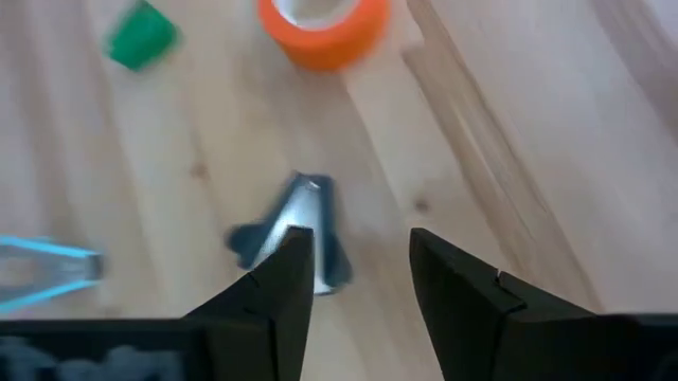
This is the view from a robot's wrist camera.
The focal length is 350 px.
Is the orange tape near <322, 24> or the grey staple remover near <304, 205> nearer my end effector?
The grey staple remover

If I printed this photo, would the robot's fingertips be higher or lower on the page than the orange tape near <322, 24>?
Lower

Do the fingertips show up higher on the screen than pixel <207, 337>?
Yes

